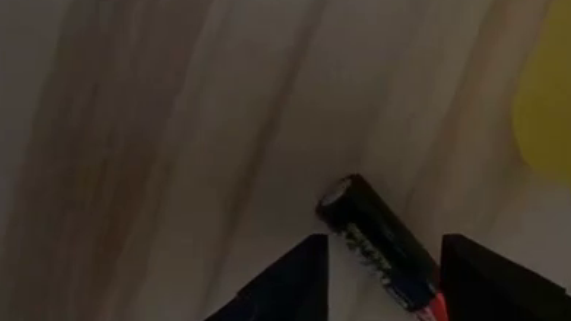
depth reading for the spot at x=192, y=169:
12 centimetres
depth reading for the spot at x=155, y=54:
11 centimetres
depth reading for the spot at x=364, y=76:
12 centimetres
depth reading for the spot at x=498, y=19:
12 centimetres
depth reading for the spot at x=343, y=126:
12 centimetres
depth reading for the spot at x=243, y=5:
11 centimetres
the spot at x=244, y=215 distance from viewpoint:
12 centimetres
